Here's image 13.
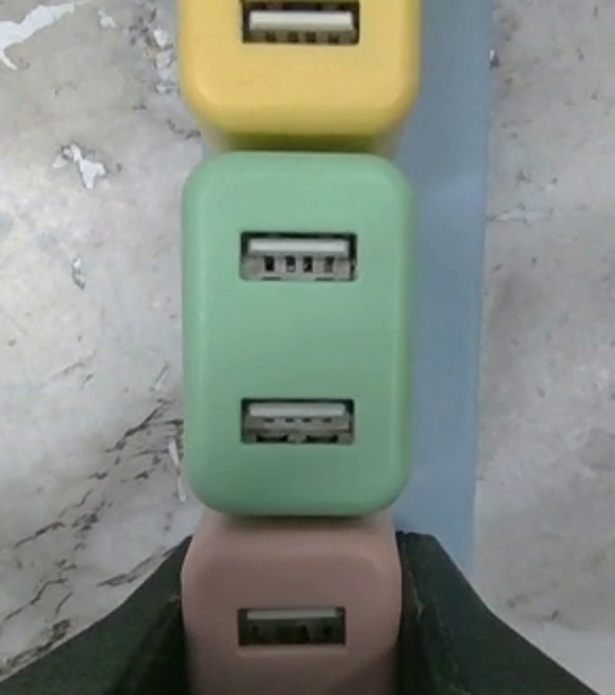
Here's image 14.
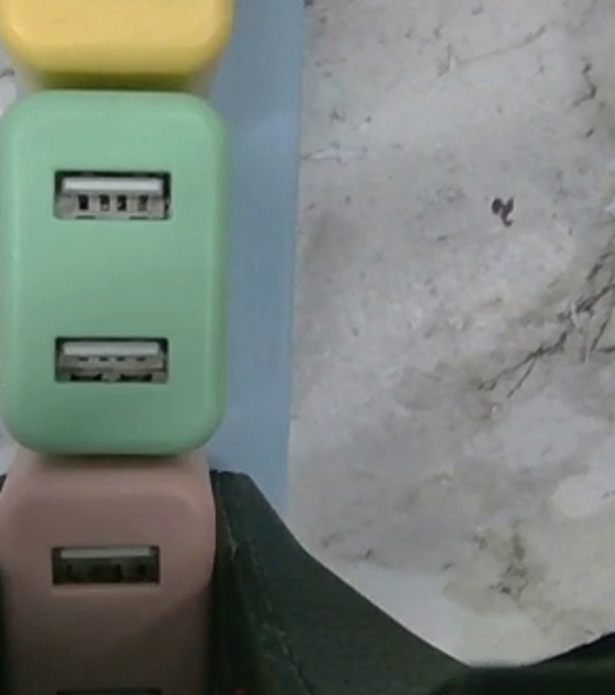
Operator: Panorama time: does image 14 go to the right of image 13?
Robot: yes
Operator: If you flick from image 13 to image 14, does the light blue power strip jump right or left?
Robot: left
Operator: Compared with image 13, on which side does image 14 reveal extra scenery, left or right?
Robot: right
